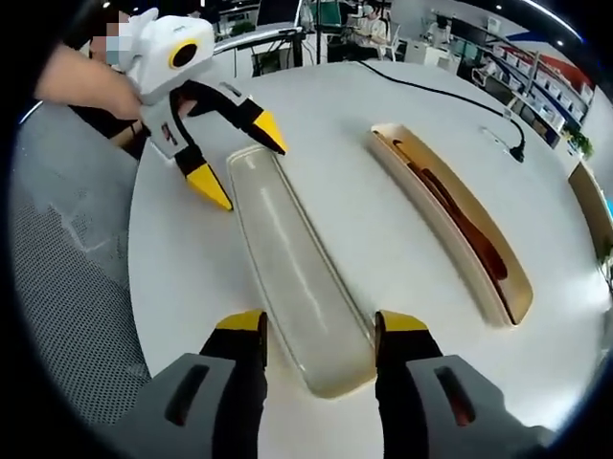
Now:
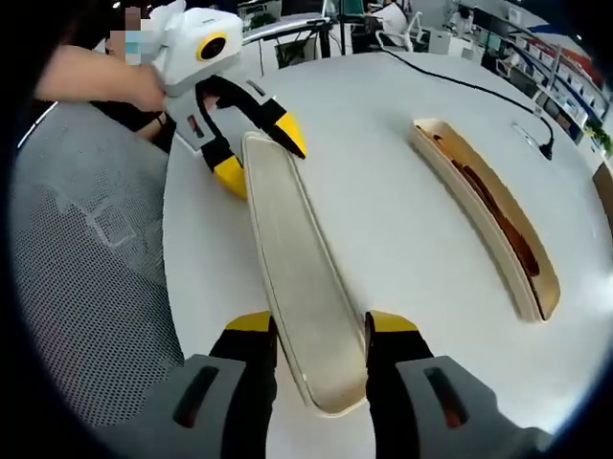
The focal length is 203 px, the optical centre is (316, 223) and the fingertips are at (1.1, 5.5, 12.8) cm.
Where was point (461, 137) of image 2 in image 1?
[421, 141]
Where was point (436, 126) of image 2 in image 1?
[395, 131]
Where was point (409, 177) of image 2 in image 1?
[364, 181]
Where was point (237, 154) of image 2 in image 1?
[209, 162]
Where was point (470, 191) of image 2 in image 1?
[428, 194]
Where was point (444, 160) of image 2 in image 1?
[401, 163]
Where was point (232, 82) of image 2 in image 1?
[206, 85]
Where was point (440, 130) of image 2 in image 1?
[399, 135]
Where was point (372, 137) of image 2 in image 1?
[329, 143]
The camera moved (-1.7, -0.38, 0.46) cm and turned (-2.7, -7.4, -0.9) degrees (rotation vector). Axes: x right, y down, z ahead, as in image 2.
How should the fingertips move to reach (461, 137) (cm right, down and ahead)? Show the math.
Same point in image 1: (421, 141)
Lens distortion: too large to triangulate
Depth by eye ≈ 16.5 cm
Right of the camera ≈ 15.7 cm
Down from the camera ≈ -9.4 cm
From the fingertips = (right, down, depth) − fingertips = (15.7, -9.4, 16.5) − (1.1, 5.5, 12.8) = (14.6, -14.9, 3.7) cm
Between the fingers? no
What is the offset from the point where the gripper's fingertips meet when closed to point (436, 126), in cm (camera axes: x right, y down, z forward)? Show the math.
Same point in image 1: (395, 131)
Lens distortion: too large to triangulate
Depth by eye ≈ 18.6 cm
Right of the camera ≈ 13.8 cm
Down from the camera ≈ -11.2 cm
From the fingertips = (right, down, depth) − fingertips = (13.8, -11.2, 18.6) − (1.1, 5.5, 12.8) = (12.7, -16.7, 5.8) cm
Between the fingers? no
